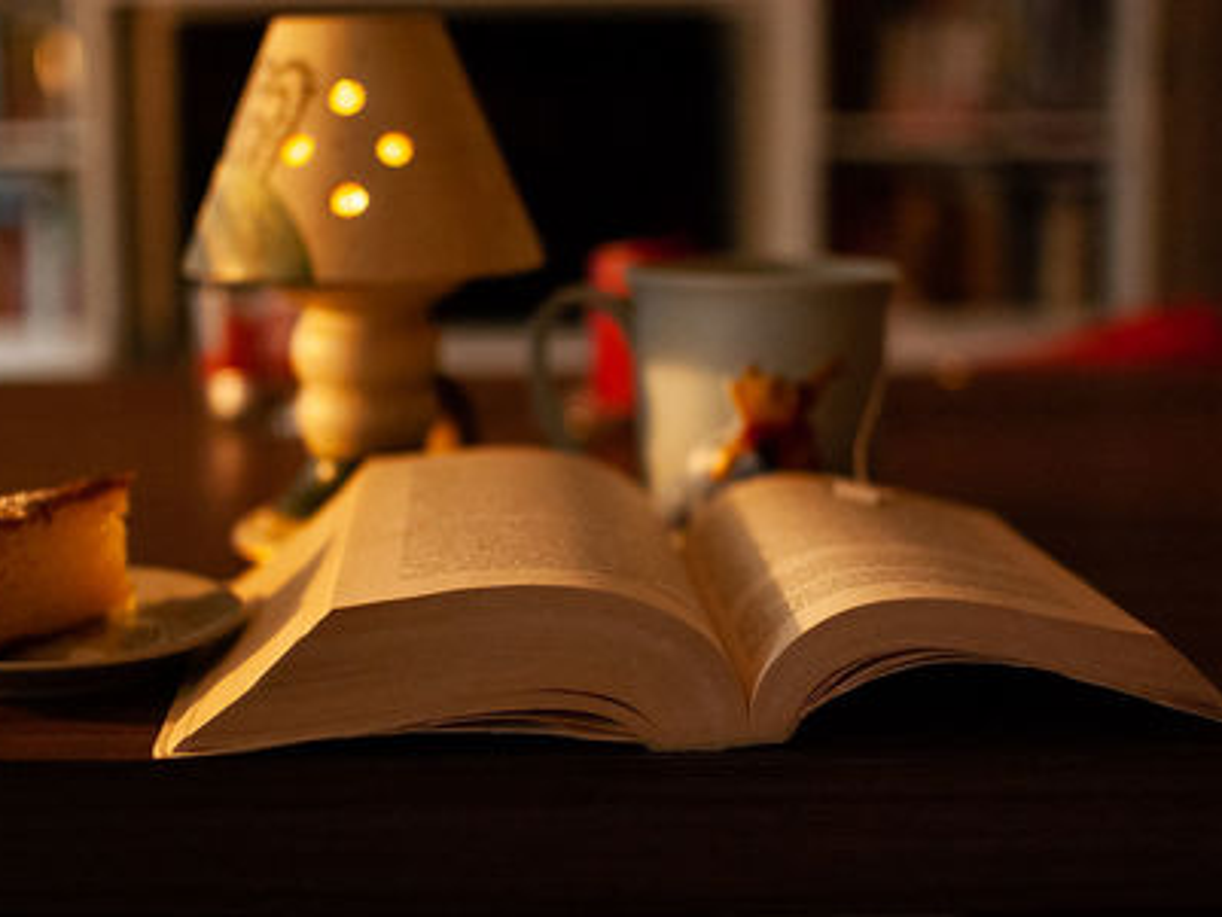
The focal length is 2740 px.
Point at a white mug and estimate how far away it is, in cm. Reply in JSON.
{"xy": [738, 367], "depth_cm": 90.3}
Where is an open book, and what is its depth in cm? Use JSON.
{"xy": [632, 613], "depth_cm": 68.9}
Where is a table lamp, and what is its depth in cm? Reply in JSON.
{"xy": [361, 214], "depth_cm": 86.6}
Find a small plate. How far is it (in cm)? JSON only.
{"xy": [68, 653], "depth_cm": 72.8}
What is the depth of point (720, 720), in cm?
68.4
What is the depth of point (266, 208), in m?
0.868
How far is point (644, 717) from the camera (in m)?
0.686
